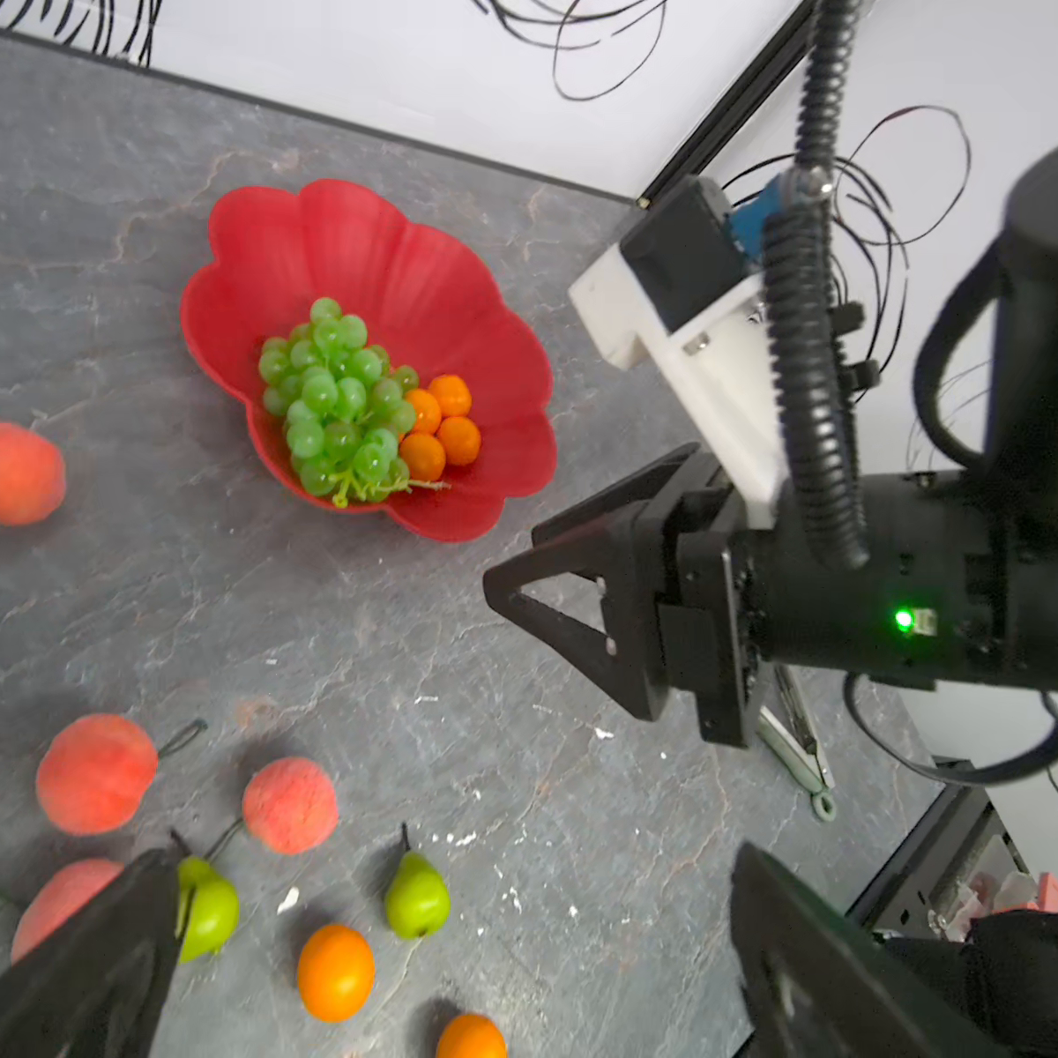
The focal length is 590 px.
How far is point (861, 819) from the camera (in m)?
0.504
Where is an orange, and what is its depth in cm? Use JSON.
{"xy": [336, 960], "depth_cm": 25.1}
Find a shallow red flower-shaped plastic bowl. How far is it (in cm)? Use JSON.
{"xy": [331, 240], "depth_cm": 41.3}
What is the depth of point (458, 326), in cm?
45.4
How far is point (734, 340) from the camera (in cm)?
17.2
